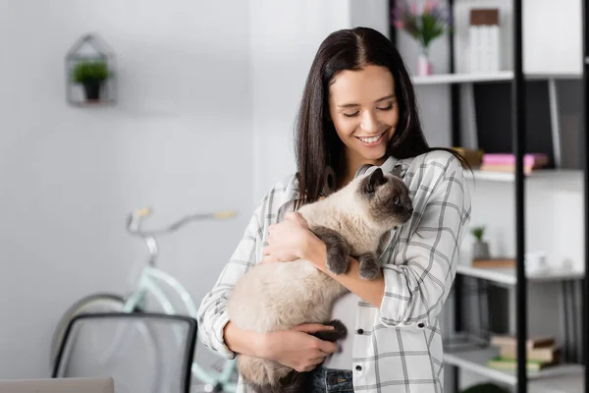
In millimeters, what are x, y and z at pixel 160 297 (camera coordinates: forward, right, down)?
(4043, -664, 499)

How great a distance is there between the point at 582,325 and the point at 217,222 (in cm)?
203

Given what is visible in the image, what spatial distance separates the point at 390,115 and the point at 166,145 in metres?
2.91

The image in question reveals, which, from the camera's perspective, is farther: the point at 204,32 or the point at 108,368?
the point at 204,32

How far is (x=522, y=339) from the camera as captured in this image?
309 centimetres

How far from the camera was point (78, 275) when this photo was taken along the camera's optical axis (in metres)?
4.15

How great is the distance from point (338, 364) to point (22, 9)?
10.1 ft

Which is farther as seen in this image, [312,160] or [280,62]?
[280,62]

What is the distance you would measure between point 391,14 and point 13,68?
1.82 metres

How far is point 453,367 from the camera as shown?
385 centimetres

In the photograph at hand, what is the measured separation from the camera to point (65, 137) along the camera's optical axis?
4.09m

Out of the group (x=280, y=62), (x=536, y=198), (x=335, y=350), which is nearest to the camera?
(x=335, y=350)

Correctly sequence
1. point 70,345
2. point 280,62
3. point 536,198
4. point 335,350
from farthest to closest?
point 280,62 → point 536,198 → point 70,345 → point 335,350

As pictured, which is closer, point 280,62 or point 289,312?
point 289,312

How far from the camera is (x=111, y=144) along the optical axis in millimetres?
4203

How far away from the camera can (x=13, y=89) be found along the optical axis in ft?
13.0

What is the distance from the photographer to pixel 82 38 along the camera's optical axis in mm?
4113

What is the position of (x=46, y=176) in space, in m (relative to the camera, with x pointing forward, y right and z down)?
(4.04, -1.23, -0.10)

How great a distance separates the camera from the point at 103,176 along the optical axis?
165 inches

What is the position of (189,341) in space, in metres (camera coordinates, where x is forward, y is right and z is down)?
(1.92, -0.25, 0.34)

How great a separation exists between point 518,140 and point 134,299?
1.99 meters

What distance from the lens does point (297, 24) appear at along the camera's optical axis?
4.14 meters

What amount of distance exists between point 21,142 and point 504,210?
2322mm
